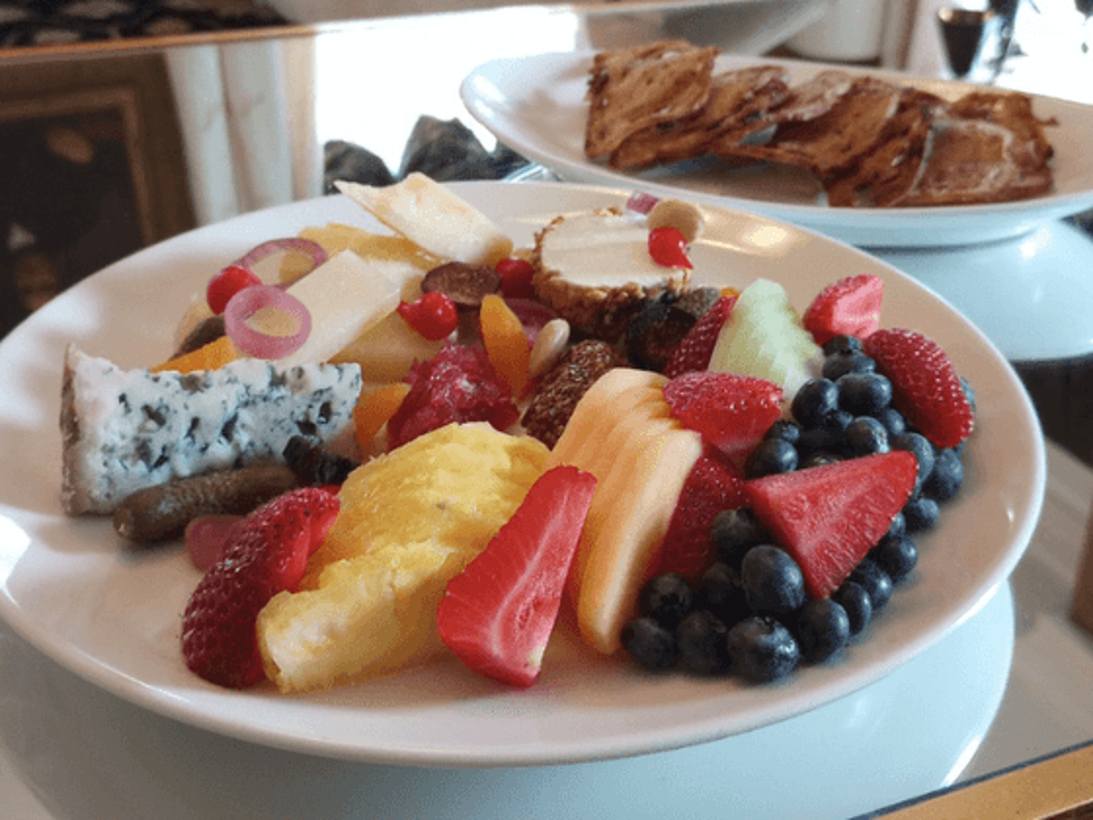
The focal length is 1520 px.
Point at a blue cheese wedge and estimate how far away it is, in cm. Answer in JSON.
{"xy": [186, 422], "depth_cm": 33.6}
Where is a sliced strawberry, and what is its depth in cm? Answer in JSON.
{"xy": [518, 582], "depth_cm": 27.7}
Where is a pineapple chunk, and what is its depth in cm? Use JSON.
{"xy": [395, 555], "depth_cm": 28.8}
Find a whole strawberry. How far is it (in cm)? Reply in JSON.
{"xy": [252, 584], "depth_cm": 28.4}
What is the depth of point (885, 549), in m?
0.30
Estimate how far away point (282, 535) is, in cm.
28.8
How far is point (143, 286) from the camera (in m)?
0.42
